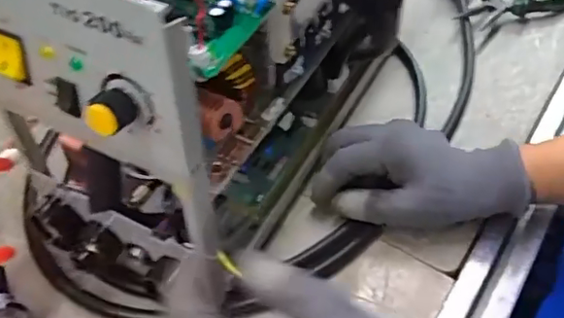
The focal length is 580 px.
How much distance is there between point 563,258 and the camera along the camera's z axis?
0.512 metres

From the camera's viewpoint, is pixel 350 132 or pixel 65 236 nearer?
pixel 65 236

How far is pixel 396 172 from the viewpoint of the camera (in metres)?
0.428

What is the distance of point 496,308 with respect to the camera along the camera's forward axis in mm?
416

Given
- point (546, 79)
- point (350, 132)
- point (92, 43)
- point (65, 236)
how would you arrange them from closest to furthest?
point (92, 43)
point (65, 236)
point (350, 132)
point (546, 79)

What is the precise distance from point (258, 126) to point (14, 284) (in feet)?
0.693

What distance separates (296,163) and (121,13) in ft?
0.761

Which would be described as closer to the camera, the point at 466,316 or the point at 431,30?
the point at 466,316

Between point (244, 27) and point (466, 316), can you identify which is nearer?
point (244, 27)

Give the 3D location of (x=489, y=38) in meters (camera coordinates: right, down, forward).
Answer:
(0.220, -0.128, 0.599)

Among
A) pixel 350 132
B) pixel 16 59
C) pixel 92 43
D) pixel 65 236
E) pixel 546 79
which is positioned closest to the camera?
pixel 92 43

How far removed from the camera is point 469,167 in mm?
430

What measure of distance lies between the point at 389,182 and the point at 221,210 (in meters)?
0.126

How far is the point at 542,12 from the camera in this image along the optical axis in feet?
2.023

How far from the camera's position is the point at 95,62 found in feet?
0.912

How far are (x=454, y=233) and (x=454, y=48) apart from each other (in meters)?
0.231

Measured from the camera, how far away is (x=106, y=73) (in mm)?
277

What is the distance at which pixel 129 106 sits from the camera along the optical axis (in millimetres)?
280

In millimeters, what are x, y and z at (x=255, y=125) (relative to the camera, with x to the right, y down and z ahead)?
(-18, -24, 394)

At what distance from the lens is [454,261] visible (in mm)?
438

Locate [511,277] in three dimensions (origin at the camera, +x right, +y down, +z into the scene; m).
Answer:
(0.165, 0.083, 0.429)

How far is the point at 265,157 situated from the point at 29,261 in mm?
190

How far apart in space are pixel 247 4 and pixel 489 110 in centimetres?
29.7
